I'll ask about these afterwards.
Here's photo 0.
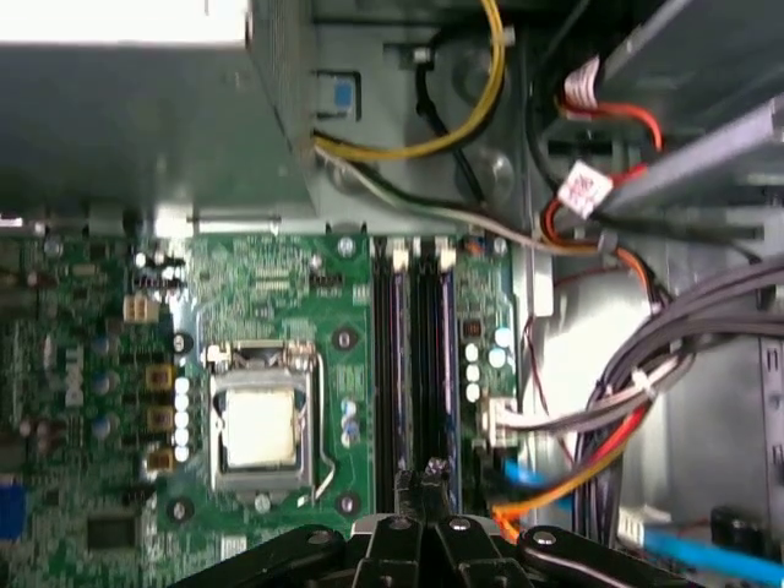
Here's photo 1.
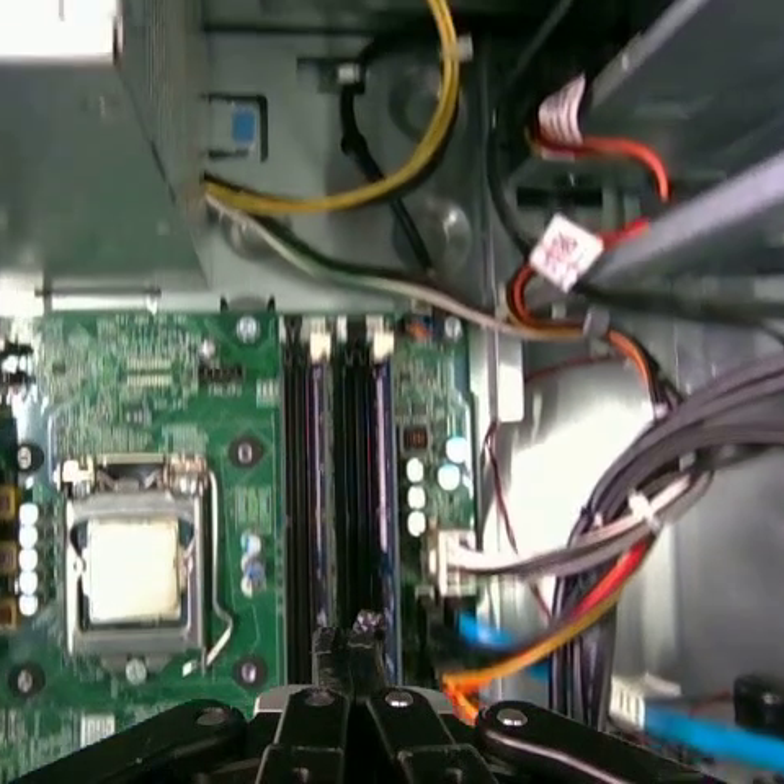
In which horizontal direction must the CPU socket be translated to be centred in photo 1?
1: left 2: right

2

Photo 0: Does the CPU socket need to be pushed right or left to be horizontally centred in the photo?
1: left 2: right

2

